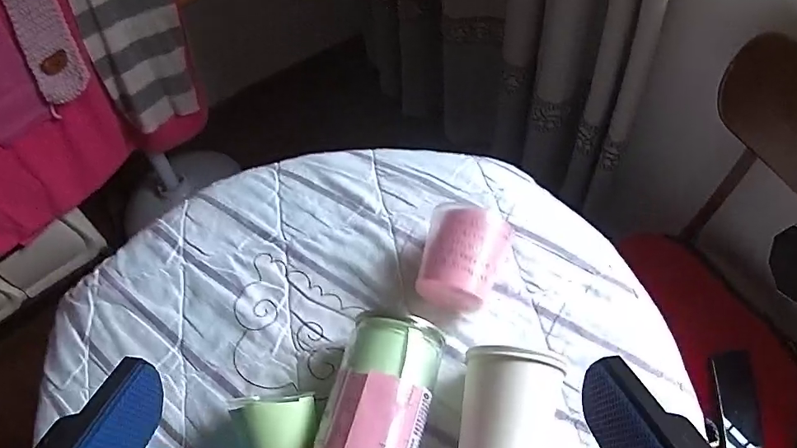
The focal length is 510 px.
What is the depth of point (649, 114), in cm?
80.8
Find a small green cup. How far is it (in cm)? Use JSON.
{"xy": [275, 425], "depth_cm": 31.6}
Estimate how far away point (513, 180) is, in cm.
47.9
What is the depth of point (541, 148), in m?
0.990
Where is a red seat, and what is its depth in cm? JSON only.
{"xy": [735, 338], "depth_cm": 61.6}
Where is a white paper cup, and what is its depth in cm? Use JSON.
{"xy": [508, 431], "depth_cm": 29.3}
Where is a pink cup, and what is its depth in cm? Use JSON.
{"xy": [463, 254], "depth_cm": 37.5}
